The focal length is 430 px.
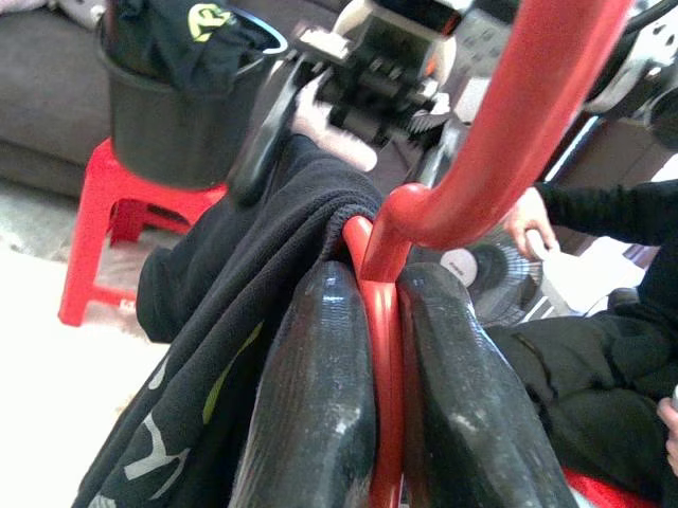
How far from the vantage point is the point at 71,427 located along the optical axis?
0.770 m

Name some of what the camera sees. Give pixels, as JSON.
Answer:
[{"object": "person", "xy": [593, 319]}]

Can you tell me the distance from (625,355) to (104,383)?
920mm

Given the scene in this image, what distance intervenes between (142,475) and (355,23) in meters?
0.202

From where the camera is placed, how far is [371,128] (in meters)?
0.225

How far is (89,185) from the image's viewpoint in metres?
0.773

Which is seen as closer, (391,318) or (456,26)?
(391,318)

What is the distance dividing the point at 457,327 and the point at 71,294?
97.6 centimetres

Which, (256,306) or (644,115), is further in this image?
(644,115)

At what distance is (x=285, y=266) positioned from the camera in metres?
0.097

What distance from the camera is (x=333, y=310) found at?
0.064m

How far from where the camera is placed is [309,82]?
21.2cm

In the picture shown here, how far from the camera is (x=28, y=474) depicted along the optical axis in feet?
2.292

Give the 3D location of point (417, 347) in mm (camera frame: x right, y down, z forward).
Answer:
(11, 13, 61)

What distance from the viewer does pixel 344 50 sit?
206 mm

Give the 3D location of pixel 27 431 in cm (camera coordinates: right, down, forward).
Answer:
(-54.7, 30.0, 73.9)

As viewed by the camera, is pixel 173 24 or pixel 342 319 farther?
pixel 173 24

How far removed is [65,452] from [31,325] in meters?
0.285
